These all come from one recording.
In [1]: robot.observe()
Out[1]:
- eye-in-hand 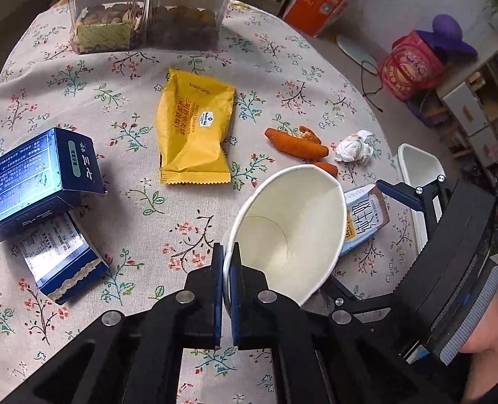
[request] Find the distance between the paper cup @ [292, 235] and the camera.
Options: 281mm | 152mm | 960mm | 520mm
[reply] 152mm
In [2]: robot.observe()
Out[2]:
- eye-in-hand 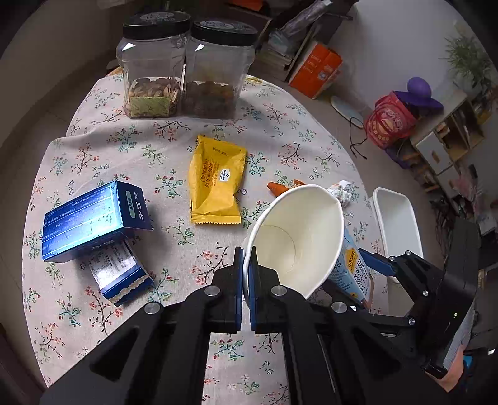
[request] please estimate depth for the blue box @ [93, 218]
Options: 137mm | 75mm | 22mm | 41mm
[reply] 137mm
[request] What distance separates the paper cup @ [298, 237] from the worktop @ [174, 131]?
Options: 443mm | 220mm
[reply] 220mm
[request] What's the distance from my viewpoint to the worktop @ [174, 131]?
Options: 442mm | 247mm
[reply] 247mm
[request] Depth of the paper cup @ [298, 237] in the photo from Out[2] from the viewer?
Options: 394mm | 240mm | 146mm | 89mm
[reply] 146mm
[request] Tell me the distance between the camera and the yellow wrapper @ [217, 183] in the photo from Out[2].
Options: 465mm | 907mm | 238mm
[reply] 238mm
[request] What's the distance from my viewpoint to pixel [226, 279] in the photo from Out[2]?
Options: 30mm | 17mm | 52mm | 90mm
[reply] 90mm
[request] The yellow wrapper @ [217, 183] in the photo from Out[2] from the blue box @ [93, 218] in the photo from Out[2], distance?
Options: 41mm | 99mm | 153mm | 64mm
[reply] 153mm
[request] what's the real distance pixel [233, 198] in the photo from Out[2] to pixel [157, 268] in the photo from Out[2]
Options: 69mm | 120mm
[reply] 120mm
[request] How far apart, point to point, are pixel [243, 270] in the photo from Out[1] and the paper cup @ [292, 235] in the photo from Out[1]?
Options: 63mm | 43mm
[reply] 63mm
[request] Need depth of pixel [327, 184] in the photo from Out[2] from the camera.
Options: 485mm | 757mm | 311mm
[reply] 311mm
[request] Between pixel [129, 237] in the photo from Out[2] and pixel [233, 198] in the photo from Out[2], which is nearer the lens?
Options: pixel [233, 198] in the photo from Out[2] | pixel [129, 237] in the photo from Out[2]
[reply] pixel [129, 237] in the photo from Out[2]
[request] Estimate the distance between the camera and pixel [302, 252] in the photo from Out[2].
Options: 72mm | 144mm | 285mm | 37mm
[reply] 144mm
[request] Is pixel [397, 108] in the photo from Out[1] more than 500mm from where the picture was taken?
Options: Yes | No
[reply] Yes
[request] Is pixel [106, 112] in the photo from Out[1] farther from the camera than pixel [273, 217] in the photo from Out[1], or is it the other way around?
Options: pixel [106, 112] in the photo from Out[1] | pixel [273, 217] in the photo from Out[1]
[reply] pixel [106, 112] in the photo from Out[1]
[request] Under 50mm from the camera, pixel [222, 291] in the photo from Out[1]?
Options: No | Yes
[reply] No
